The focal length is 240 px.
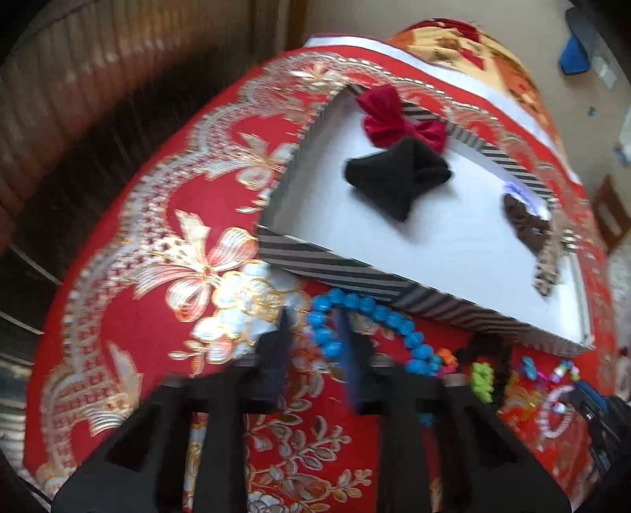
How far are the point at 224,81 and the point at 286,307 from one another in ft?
1.694

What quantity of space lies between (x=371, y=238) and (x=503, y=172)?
0.241m

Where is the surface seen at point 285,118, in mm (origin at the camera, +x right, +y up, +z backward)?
(-28, 147, -225)

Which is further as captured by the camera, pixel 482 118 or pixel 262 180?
pixel 482 118

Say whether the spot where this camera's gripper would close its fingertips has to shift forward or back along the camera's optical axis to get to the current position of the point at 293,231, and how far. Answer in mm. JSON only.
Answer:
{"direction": "forward", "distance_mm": 21}

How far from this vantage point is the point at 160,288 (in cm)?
12.7

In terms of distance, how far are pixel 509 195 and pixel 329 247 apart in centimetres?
21.2

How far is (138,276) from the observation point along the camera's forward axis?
128 millimetres

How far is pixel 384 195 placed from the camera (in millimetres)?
153

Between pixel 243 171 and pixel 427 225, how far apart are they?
0.151m

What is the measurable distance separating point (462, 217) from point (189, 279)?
22.1cm

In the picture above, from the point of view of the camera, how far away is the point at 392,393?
6.5 centimetres

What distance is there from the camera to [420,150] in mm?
172

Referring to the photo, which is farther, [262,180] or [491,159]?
[491,159]

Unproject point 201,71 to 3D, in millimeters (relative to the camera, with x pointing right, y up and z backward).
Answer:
(-205, 345, -315)

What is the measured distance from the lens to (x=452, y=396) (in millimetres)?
60

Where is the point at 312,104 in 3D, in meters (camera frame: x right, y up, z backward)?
(0.000, 0.182, -0.248)

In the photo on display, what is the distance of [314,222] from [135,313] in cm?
13.1

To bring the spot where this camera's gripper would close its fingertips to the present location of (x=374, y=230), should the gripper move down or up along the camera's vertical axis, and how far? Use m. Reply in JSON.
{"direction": "up", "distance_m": 0.054}

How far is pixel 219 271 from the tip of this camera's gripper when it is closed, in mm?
62

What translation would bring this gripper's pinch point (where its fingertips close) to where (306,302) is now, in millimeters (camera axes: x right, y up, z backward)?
(-3, 10, -6)

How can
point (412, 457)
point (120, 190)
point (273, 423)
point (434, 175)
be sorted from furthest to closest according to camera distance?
point (120, 190) → point (434, 175) → point (273, 423) → point (412, 457)

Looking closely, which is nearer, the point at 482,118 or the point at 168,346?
the point at 168,346

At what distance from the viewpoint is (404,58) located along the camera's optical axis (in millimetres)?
296

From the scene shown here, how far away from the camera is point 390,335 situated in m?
0.132

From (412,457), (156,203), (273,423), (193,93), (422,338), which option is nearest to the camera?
(412,457)

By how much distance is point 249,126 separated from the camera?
21.1cm
